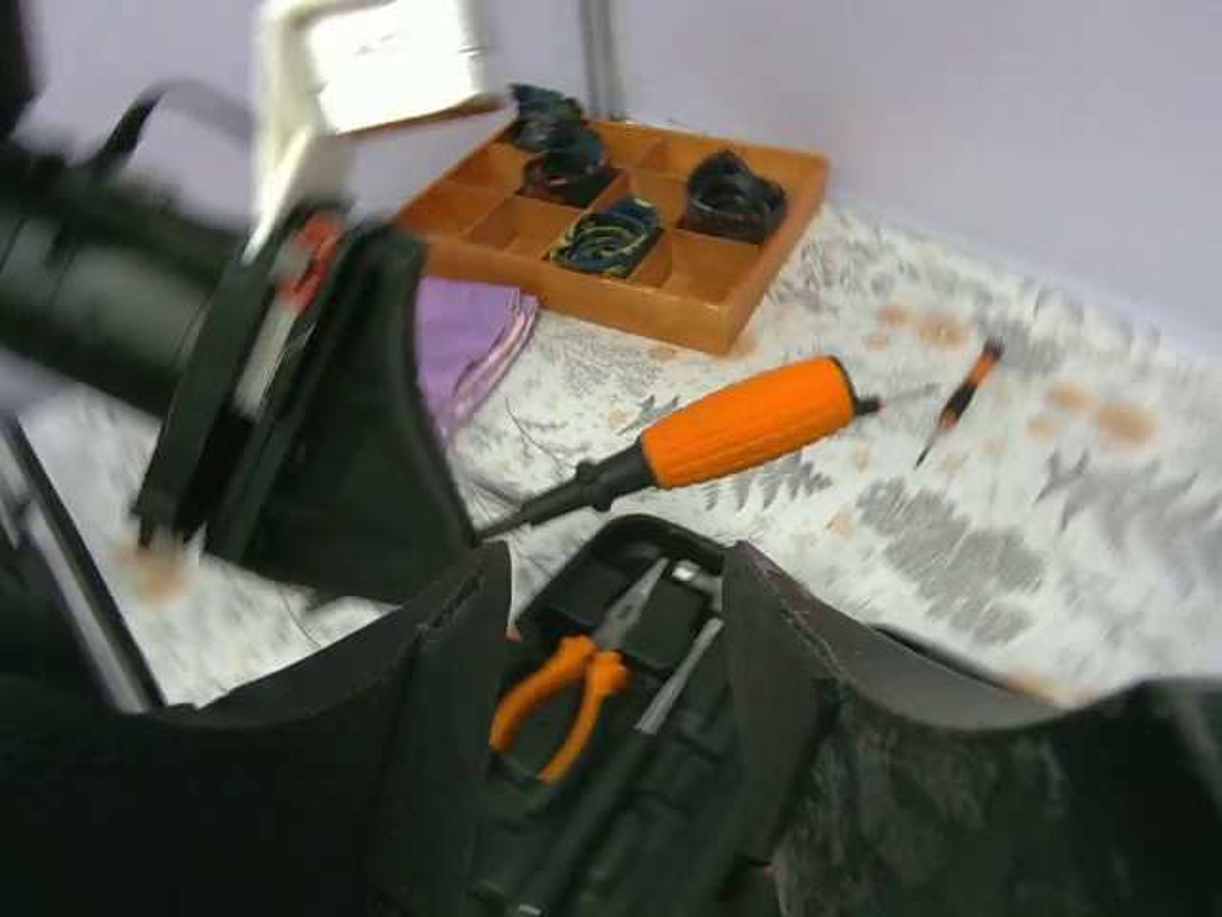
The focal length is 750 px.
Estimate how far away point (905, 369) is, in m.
0.574
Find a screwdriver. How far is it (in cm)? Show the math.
Location: (760, 419)
Opposite edges: (662, 421), (687, 485)
Span in the image = sqrt((687 - 662)^2 + (485 - 421)^2) = 69 px
Actual span ≈ 2.0 cm
Distance = focal length * actual span / span in the image = 750 * 2.0 / 69 = 21.7 cm
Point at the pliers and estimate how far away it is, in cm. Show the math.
Location: (583, 658)
Opposite edges: (560, 642), (625, 684)
Span in the image = sqrt((625 - 560)^2 + (684 - 642)^2) = 77 px
Actual span ≈ 4.3 cm
Distance = focal length * actual span / span in the image = 750 * 4.3 / 77 = 41.9 cm
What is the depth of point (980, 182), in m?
0.637
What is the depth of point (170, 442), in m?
0.174
